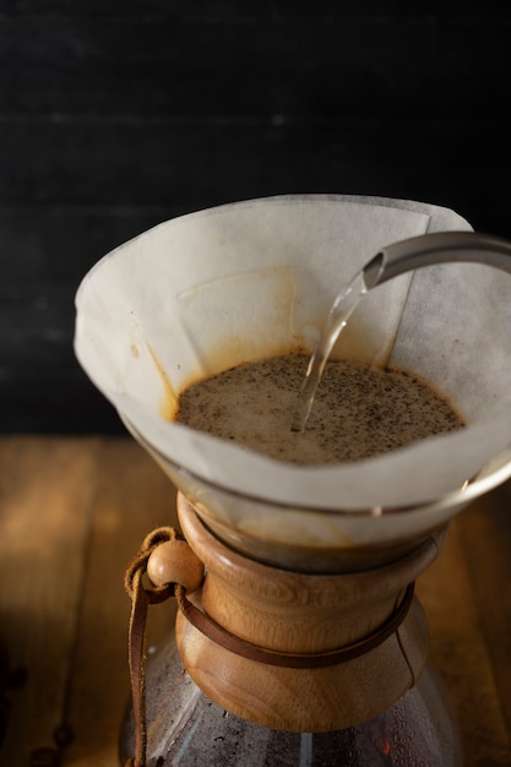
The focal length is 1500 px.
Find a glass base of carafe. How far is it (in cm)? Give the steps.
Pixel: (270, 748)
Opposite edges: (123, 723), (458, 738)
Span in pixels = √((458 - 123)² + (738 - 723)²) = 335 px
True span ≈ 12.3 cm
Depth = focal length × true span / span in pixels = 1500 × 12.3 / 335 = 55.1 cm
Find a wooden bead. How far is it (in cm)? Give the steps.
Pixel: (175, 565)
Opposite edges: (150, 558), (202, 574)
Span in pixels = √((202 - 150)² + (574 - 558)²) = 54 px
True span ≈ 1.9 cm
Depth = focal length × true span / span in pixels = 1500 × 1.9 / 54 = 52.8 cm
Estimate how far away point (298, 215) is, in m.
0.54
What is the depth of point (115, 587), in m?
0.72
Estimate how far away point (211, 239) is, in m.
0.54
